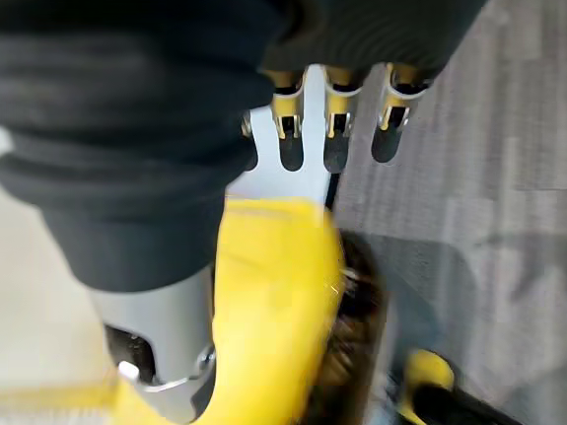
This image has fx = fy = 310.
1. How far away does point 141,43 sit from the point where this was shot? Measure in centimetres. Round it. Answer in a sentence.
The z-distance from the camera to point 141,43 is 4 centimetres.
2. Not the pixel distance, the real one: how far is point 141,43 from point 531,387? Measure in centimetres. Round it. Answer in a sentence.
The straight-line distance between point 141,43 and point 531,387 is 58 centimetres.
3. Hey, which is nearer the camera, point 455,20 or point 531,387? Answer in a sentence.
In the comparison between point 455,20 and point 531,387, the closer to the camera is point 455,20.
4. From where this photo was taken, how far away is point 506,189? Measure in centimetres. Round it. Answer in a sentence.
The photo places point 506,189 at a depth of 51 centimetres.
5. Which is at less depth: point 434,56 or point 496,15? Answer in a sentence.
Comparing how far point 434,56 and point 496,15 are from the camera, the nearer is point 434,56.
